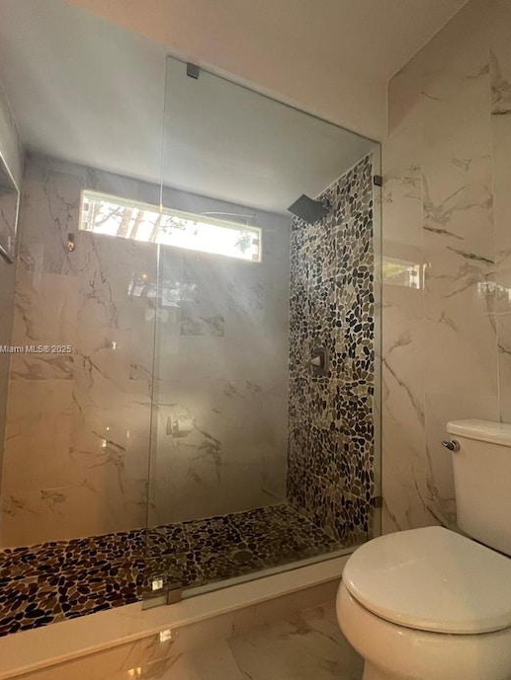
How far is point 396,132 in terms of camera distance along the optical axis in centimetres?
158

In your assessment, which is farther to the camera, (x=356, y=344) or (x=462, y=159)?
(x=356, y=344)

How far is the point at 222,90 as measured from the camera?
148 cm

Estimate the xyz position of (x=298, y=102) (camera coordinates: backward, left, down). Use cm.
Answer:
(-148, -18, -101)

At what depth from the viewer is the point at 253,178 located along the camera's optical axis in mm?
1909

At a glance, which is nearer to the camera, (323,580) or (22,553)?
(323,580)

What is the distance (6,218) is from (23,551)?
1.62 m

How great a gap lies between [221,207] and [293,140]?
19.9 inches

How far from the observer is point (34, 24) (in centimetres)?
121

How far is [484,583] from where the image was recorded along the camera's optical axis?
28.8 inches

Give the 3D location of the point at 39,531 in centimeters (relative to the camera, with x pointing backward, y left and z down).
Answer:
(-174, 112, 100)

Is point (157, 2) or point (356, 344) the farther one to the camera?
point (356, 344)

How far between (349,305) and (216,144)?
105cm

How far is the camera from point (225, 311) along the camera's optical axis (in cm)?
201

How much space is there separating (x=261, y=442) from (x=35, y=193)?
1.87 meters

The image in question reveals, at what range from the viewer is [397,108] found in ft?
5.18

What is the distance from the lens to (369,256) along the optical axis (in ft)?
5.58

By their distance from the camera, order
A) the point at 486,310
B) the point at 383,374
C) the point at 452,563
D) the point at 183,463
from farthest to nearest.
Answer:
the point at 183,463 > the point at 383,374 > the point at 486,310 > the point at 452,563

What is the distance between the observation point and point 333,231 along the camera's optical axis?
6.39 feet

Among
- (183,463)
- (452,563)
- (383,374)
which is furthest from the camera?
(183,463)

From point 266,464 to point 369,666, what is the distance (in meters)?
1.29

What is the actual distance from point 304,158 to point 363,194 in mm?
369

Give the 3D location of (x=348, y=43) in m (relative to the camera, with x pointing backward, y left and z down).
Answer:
(-1.44, -0.39, -1.22)
